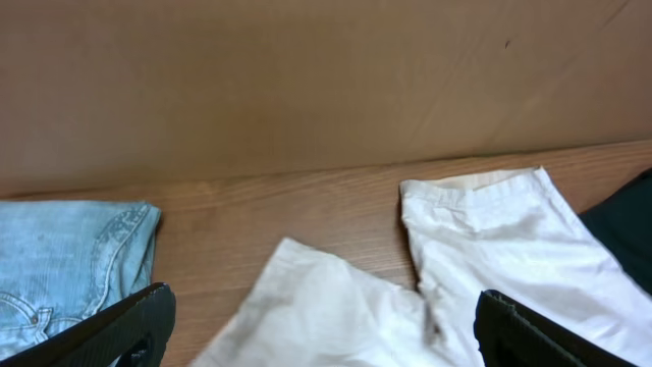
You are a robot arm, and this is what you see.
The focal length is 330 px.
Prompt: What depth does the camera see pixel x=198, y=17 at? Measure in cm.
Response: Approximately 24.0 centimeters.

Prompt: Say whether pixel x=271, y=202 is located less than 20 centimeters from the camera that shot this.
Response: No

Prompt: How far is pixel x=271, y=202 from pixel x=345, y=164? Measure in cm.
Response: Somewhere around 12.6 centimeters.

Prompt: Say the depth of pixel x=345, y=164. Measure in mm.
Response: Roughly 510 millimeters from the viewpoint.

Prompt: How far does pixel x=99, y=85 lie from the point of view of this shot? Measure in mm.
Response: Somewhere near 289 millimeters.

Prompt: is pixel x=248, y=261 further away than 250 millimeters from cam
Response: Yes

